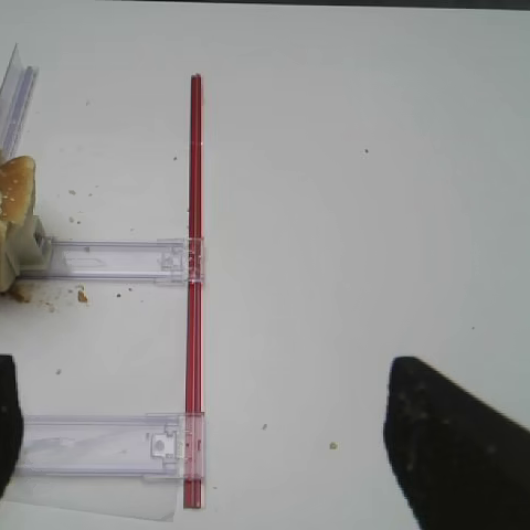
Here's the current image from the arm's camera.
My camera shows the red strip at pixel (x=192, y=486); should I move up or down in this frame to point straight at it? Answer: Down.
What's the depth to the red strip at pixel (x=192, y=486)? Answer: 31.5 centimetres.
What side-to-side motion aligns the claw with the red strip at pixel (x=192, y=486)? Answer: Left by 0.6 centimetres.
